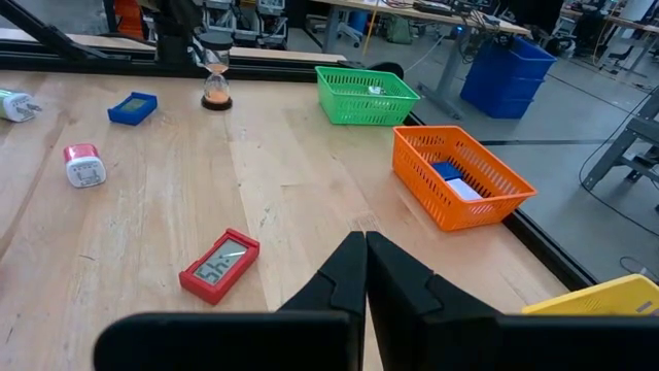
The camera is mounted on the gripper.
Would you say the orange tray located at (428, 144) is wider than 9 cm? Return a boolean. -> True
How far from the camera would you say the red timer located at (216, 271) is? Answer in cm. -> 27.1 cm
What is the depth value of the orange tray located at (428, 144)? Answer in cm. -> 46.5 cm
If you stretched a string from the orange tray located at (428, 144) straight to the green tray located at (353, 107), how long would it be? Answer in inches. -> 5.1 in
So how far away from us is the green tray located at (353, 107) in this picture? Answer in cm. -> 51.6 cm
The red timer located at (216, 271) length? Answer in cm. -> 6.2 cm
